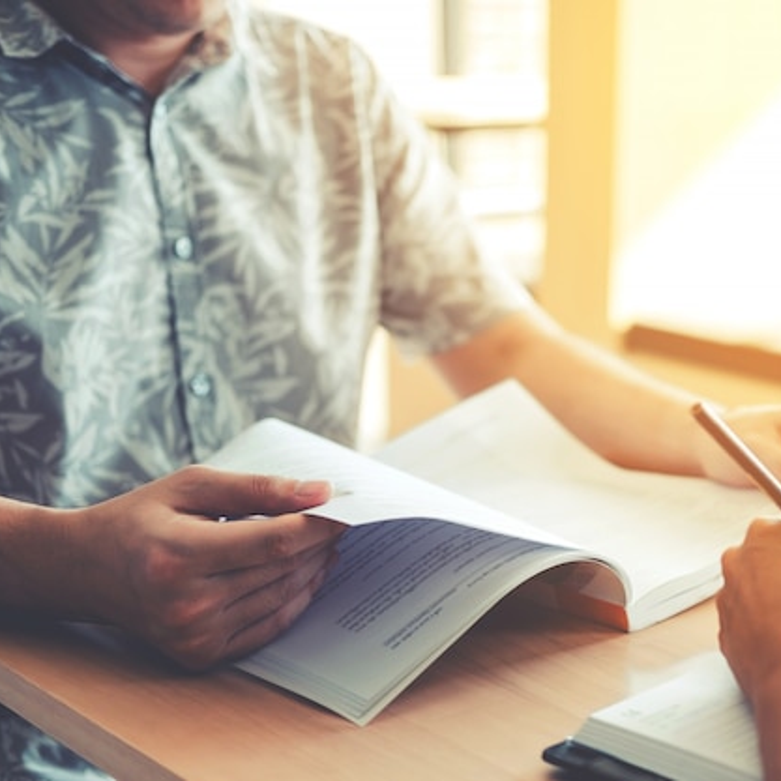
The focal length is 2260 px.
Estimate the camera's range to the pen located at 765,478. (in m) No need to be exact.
Around 1.11 m.
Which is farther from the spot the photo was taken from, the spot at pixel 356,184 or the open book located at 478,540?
the spot at pixel 356,184
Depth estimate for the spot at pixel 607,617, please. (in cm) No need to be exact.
Looks like 117 cm.
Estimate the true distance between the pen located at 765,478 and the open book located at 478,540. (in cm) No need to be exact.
Looks like 15 cm.
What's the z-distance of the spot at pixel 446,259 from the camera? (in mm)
About 1567 mm.
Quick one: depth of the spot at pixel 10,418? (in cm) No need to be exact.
136 cm or so.
